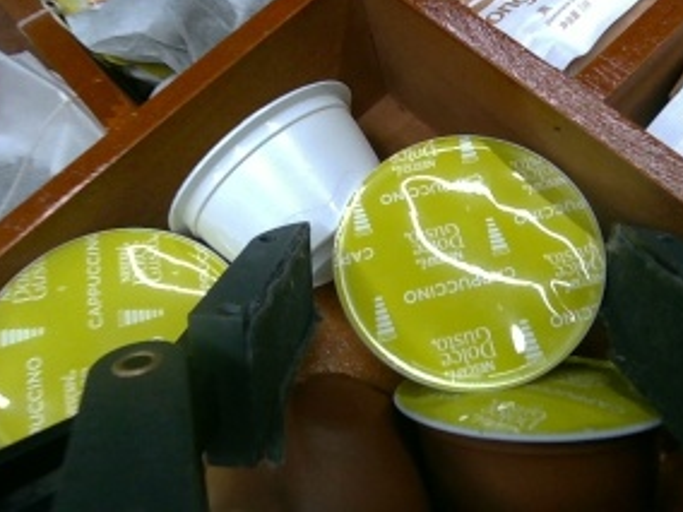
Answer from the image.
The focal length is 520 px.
| width of the lid at (x=472, y=248) | 4 cm |
